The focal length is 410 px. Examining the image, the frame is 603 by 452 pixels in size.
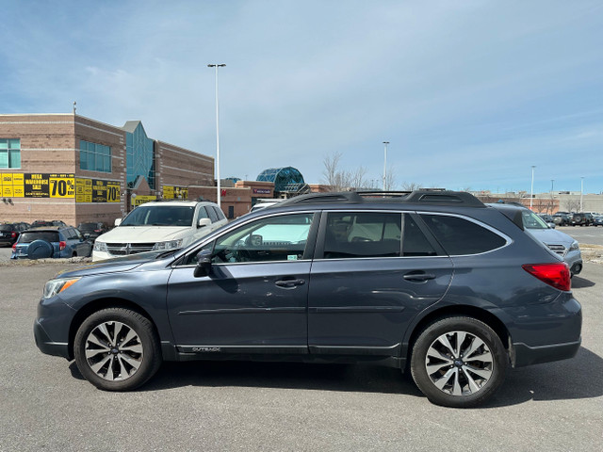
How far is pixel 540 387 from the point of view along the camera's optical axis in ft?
12.9

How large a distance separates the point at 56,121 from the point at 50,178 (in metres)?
4.81

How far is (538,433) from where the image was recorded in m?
3.08

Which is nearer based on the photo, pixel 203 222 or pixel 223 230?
pixel 223 230

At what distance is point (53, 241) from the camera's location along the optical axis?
14.4m

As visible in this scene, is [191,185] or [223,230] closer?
[223,230]

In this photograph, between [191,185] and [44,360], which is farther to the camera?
[191,185]

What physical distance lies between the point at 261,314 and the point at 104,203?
40.3m

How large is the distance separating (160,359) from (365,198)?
99.1 inches

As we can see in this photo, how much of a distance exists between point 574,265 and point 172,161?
51908 mm

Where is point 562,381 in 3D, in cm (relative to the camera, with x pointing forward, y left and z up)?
(405, -257, -153)

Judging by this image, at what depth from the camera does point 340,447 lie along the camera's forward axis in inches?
113

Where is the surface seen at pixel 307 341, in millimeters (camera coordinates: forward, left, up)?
(3600, -53, -1008)

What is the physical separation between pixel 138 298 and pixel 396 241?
236 cm

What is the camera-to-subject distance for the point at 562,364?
4508mm

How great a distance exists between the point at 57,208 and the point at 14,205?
368 centimetres

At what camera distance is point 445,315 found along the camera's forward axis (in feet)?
11.6

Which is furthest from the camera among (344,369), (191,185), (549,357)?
(191,185)

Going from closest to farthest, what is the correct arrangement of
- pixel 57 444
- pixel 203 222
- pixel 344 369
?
pixel 57 444 < pixel 344 369 < pixel 203 222

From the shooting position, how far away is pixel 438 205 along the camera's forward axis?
12.6 feet

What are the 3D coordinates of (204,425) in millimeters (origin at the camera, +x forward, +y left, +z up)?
(3174, 743, -1534)

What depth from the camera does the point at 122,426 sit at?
3.16 metres

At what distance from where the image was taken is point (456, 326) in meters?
3.47
